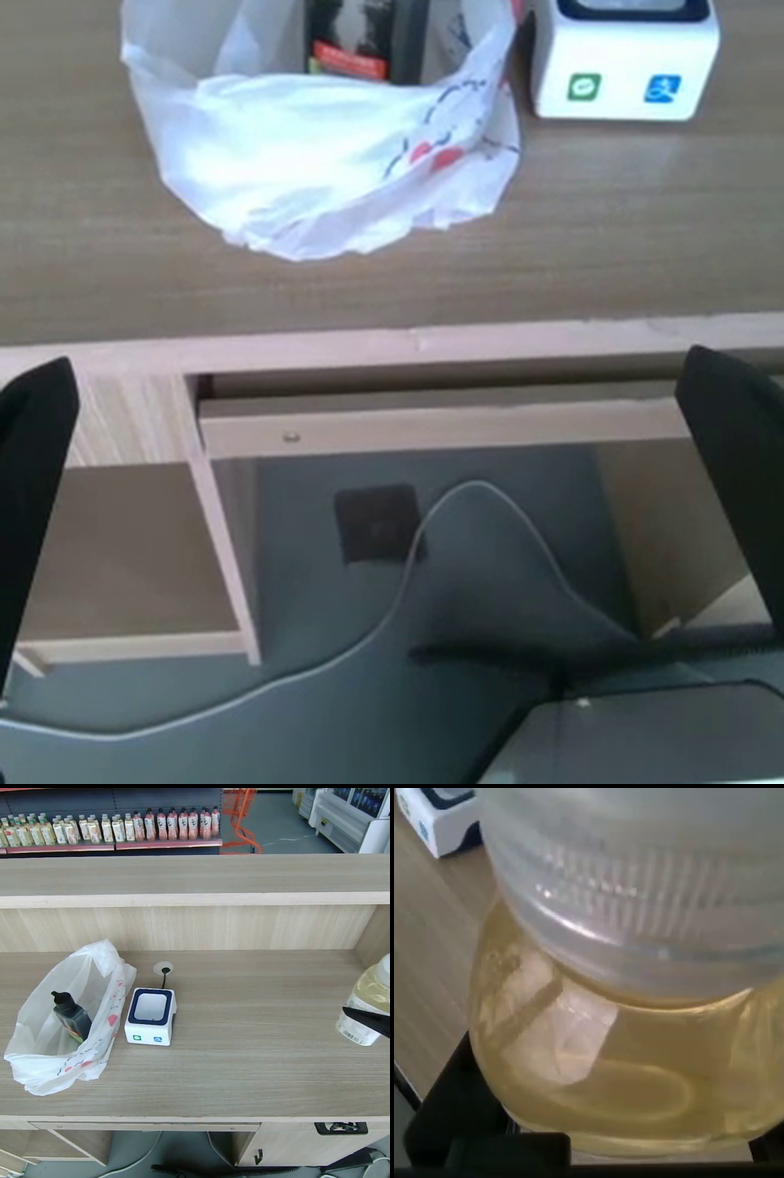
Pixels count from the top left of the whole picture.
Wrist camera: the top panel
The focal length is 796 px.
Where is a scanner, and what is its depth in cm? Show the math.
Position in the image: (625, 41)
Edges: (534, 45), (718, 45)
Size in the image = 718 - 534 = 184 px
True size ≈ 9.9 cm
Distance from the camera = focal length · true size / size in the image = 796 · 9.9 / 184 = 42.8 cm
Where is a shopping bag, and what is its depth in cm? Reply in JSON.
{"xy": [302, 161], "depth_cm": 36.9}
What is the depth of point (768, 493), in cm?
10.5
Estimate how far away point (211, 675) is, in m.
0.989
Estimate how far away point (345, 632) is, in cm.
101.5
